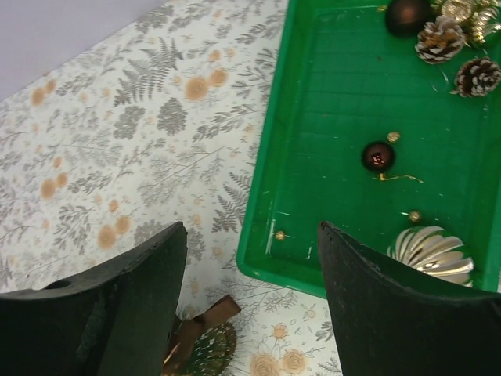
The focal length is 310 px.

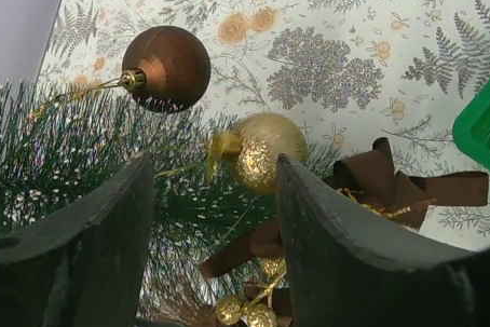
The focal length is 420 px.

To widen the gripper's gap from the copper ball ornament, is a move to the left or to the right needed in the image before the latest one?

left

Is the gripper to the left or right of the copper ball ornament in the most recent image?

right

